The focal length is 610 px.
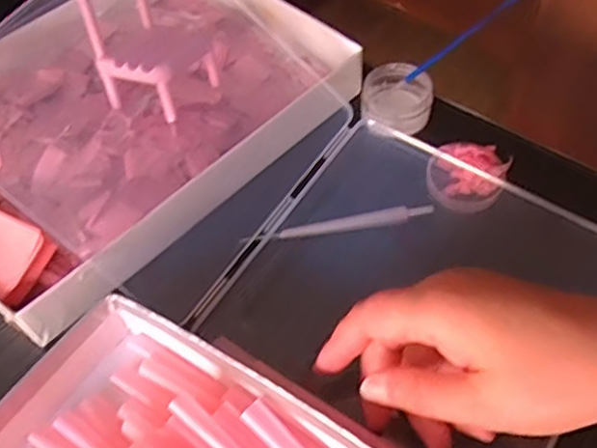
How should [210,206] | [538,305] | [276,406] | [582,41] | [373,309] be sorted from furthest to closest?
1. [582,41]
2. [210,206]
3. [276,406]
4. [373,309]
5. [538,305]

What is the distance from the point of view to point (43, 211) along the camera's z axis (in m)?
0.397

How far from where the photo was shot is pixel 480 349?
26.2 centimetres

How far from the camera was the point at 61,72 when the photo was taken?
0.473m

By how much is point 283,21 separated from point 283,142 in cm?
13.7

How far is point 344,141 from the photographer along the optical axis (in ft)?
1.419

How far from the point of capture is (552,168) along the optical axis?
0.442m

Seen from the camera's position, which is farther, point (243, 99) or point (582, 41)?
point (582, 41)

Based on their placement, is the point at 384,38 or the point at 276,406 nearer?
the point at 276,406

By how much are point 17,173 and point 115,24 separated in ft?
0.625

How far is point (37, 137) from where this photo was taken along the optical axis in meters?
0.423

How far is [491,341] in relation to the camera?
0.260 meters

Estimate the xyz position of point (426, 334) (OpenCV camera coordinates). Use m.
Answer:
(0.058, 0.050, 0.275)

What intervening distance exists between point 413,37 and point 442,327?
27.69 inches

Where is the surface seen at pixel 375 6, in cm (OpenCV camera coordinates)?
(11.5, -32.4, 90.7)

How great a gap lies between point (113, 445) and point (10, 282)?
0.112 meters

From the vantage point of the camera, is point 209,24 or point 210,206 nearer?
point 210,206

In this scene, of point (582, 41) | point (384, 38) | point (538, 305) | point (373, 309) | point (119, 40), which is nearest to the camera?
point (538, 305)

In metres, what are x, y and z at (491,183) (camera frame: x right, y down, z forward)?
(0.127, -0.026, 0.402)

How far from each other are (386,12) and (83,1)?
0.592m

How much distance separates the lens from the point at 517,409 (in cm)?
25.8

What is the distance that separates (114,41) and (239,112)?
151 millimetres

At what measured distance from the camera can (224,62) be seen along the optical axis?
0.490 metres
